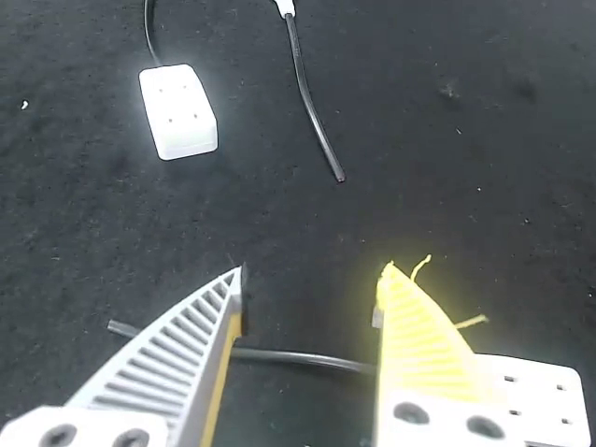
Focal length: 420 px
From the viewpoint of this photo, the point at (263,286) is 18.9 centimetres away.
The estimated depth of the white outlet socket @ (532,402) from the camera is 16.4 centimetres.
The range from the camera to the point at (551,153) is 26.0 centimetres.
